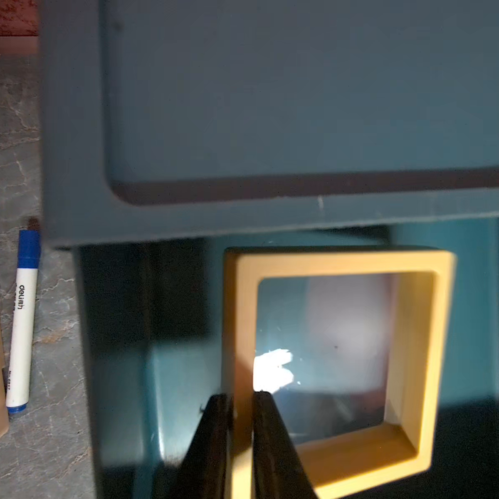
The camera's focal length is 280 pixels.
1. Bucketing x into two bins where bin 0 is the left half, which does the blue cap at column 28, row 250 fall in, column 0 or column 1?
column 0
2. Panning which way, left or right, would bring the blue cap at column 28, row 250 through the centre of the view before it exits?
left
